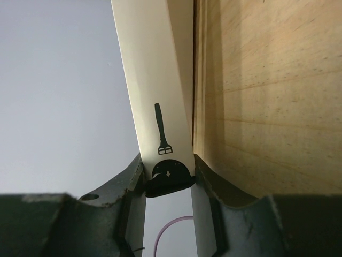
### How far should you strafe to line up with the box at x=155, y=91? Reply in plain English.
Seen from the wrist camera, the box at x=155, y=91 is offset from the fingertips by 0.3 inches to the left.

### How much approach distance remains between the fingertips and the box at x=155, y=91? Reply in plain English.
The along-axis distance from the fingertips to the box at x=155, y=91 works out to 0.5 inches.

